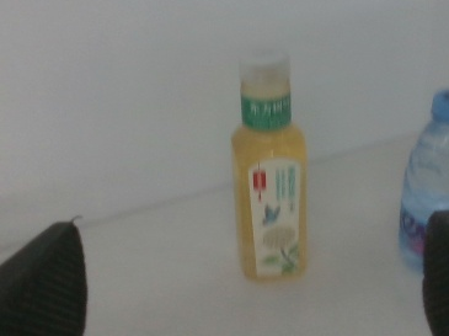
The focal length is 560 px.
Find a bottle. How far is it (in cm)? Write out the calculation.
Position in the image: (267, 139)
Edges: (232, 166), (306, 162)
Size in pixels = sqrt((306 - 232)^2 + (166 - 162)^2) = 74 px
True size ≈ 6.0 cm
Depth = focal length * true size / size in pixels = 560 * 6.0 / 74 = 45.4 cm
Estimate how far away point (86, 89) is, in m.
0.53
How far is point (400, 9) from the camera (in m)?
0.62
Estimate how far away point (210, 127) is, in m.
0.60
